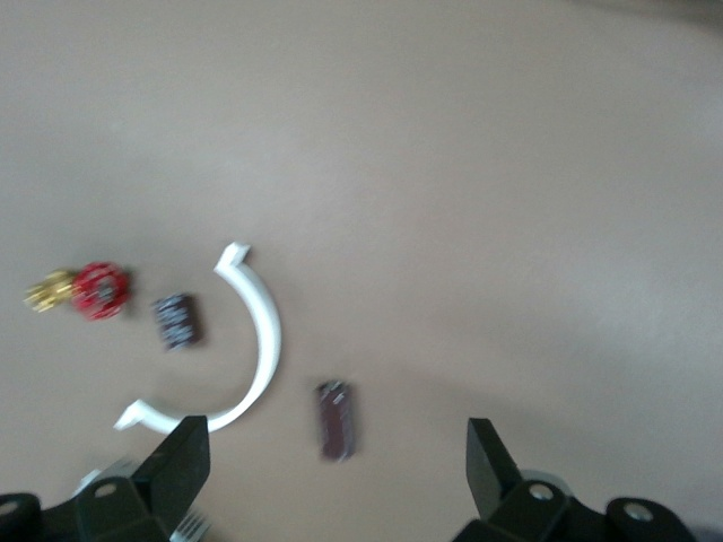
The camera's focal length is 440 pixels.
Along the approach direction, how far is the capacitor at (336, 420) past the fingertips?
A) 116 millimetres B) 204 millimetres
B
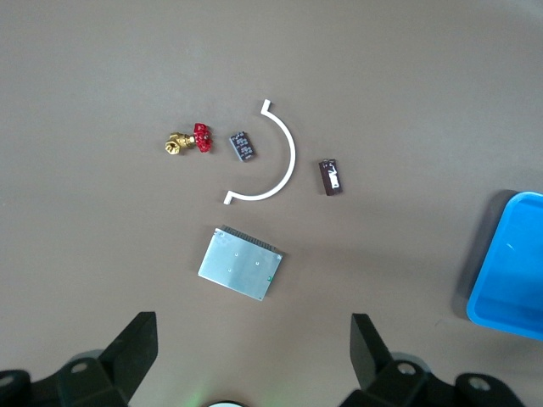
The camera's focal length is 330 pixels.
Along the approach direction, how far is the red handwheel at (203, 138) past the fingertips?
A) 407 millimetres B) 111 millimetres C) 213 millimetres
A
